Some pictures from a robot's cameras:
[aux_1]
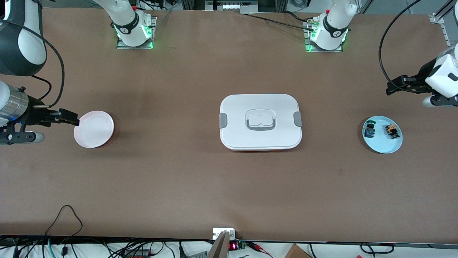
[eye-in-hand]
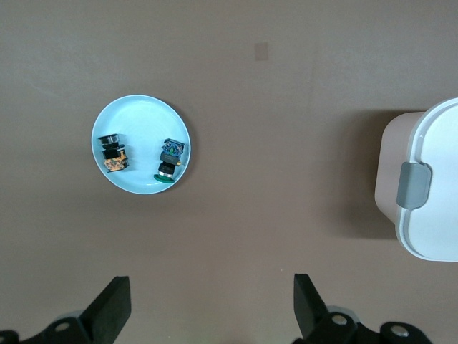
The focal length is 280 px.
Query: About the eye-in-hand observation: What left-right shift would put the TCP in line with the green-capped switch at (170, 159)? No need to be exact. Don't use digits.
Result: Ten centimetres left
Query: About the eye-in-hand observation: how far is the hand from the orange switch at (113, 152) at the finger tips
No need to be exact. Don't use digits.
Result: Forty-one centimetres
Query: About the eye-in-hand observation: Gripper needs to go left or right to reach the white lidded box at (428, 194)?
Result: Right
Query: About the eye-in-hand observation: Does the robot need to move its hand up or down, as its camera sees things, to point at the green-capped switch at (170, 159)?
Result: Up
